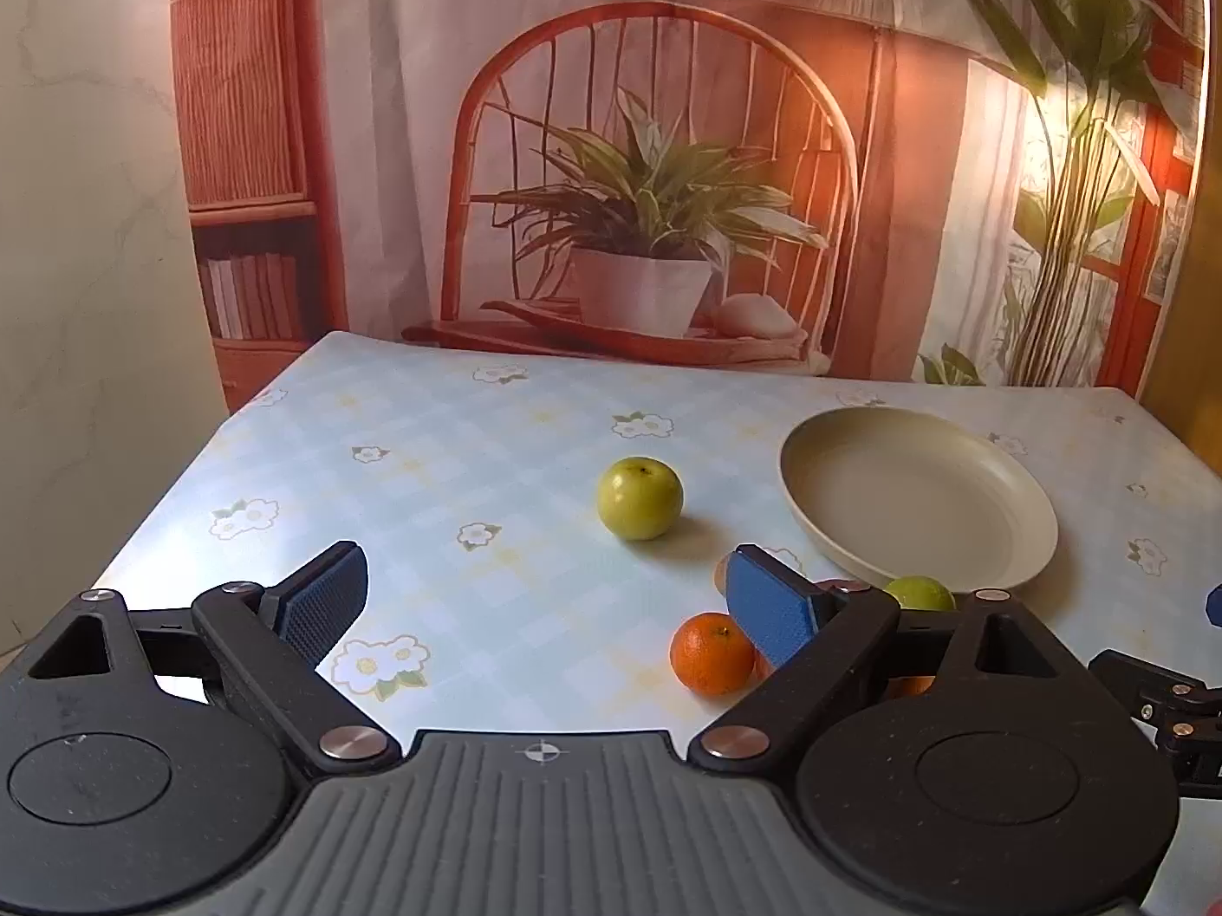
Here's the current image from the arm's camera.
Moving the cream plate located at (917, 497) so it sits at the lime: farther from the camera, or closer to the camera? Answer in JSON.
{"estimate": "closer"}
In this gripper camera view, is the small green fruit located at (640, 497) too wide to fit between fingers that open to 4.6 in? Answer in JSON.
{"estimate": false}
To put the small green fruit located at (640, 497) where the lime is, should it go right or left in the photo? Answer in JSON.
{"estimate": "right"}
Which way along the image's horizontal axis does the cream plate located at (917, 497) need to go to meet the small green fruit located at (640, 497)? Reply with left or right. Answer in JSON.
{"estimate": "left"}
